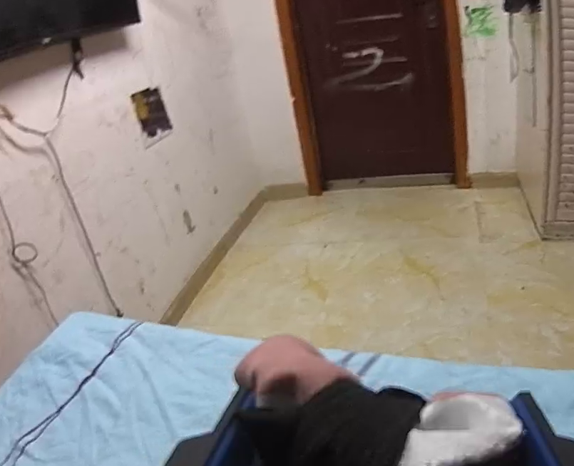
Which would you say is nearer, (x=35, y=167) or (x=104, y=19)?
(x=35, y=167)

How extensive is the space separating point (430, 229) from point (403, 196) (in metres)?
0.405

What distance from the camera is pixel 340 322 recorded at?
1.507 metres

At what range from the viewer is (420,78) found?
2.114m

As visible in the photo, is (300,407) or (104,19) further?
(104,19)

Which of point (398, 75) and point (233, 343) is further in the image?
point (398, 75)

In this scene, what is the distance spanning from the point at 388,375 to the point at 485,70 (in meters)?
2.121

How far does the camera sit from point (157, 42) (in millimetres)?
1669

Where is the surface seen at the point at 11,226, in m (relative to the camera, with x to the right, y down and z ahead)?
(-0.756, -0.044, 1.021)

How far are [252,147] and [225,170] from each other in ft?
1.179

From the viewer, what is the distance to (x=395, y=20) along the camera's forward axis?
2.018m

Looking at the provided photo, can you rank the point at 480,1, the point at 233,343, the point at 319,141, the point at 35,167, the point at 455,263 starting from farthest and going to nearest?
the point at 319,141 > the point at 480,1 > the point at 455,263 > the point at 35,167 > the point at 233,343

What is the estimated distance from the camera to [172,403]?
0.941 ft

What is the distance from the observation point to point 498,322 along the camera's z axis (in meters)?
1.302

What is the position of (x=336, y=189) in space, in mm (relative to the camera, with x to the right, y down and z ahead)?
(286, -253, 2551)

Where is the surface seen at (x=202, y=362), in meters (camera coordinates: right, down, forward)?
(-0.066, 0.094, 0.318)

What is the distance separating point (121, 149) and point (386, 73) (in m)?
1.388

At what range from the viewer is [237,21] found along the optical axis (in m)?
2.189

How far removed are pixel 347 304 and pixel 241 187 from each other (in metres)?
1.065

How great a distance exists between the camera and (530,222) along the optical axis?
5.881 feet

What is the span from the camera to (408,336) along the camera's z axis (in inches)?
53.28

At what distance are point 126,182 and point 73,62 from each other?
480mm

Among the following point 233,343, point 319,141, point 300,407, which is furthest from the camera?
point 319,141
